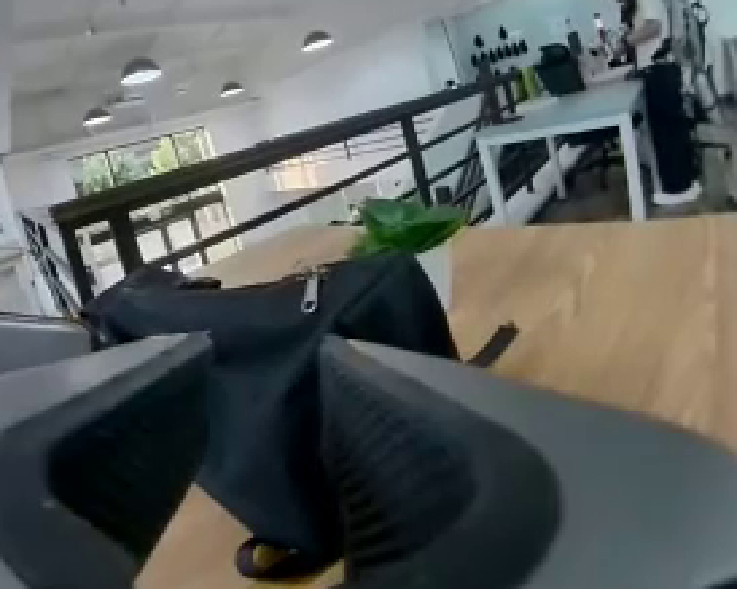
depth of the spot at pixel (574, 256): 0.61 m
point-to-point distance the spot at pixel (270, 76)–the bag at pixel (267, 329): 6.81 m
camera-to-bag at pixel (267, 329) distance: 0.28 m
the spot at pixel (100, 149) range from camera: 5.10 m
